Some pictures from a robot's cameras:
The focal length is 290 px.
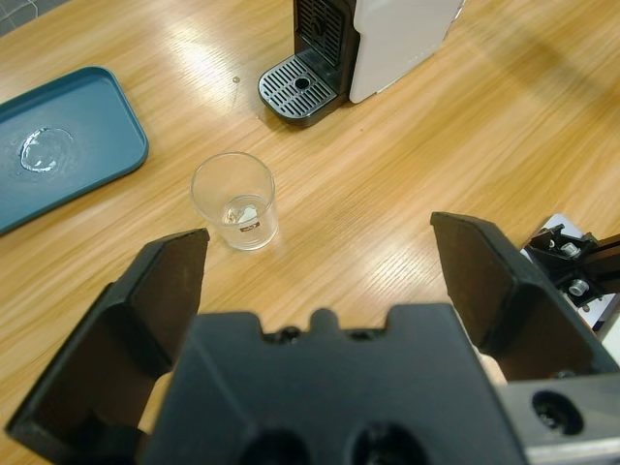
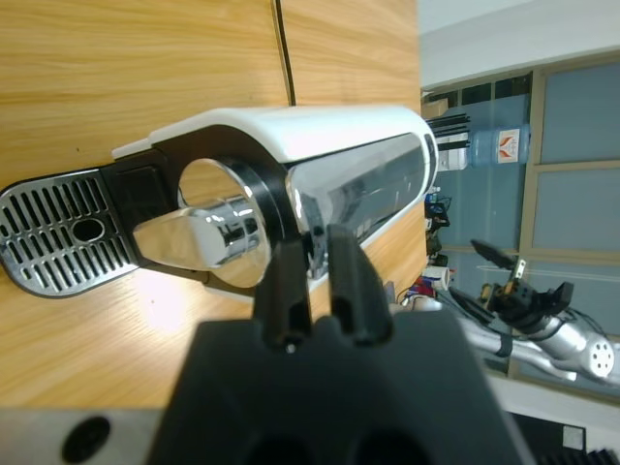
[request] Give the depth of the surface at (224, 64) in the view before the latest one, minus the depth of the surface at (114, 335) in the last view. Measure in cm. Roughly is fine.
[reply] 13
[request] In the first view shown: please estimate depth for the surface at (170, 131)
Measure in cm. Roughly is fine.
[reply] 36
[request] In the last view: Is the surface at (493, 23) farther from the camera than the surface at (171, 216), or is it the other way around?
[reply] surface at (493, 23)
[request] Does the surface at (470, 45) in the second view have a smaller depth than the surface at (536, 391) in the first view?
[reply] no
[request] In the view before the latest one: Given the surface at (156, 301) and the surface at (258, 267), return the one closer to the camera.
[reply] surface at (156, 301)
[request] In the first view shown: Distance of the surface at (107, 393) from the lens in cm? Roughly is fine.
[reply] 7
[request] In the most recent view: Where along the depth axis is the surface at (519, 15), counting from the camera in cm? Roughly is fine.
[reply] 185
